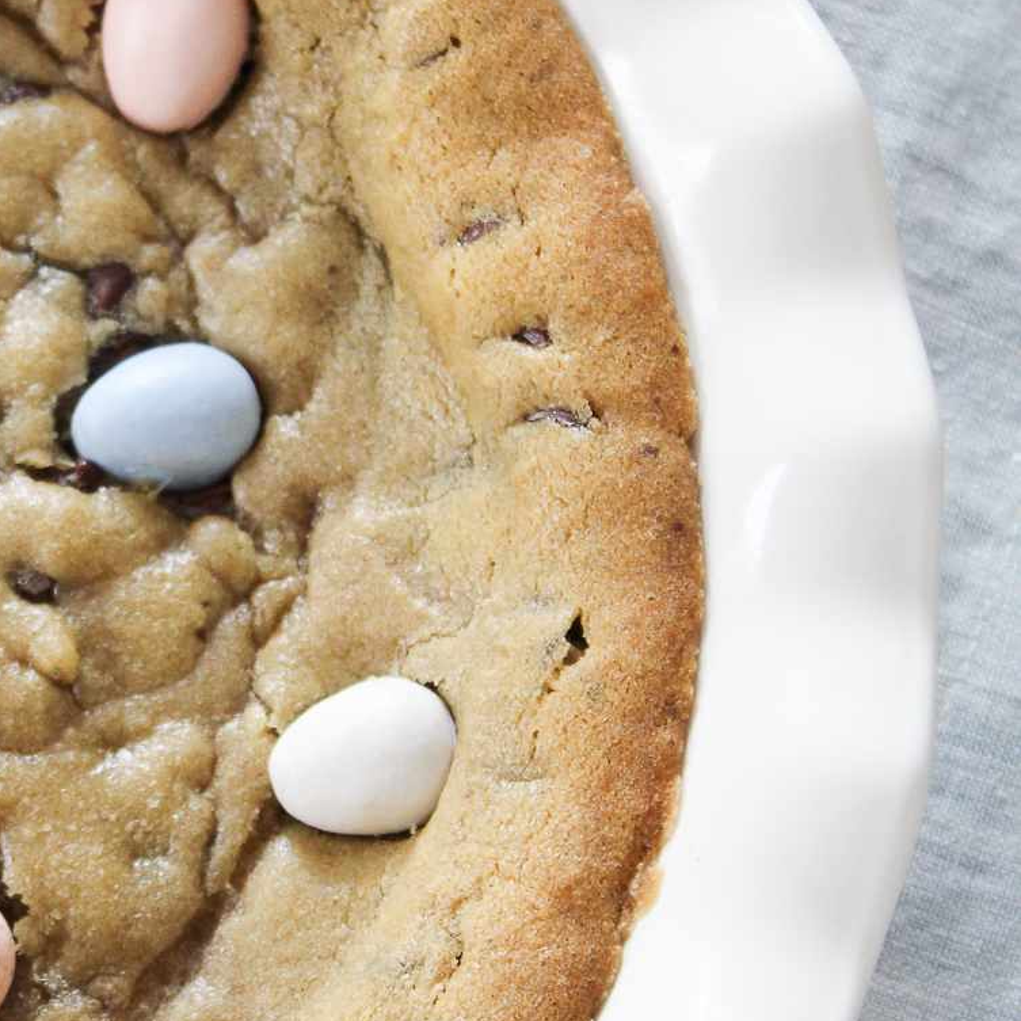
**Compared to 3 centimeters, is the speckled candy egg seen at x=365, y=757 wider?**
no

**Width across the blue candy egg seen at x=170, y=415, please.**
1.7 centimeters

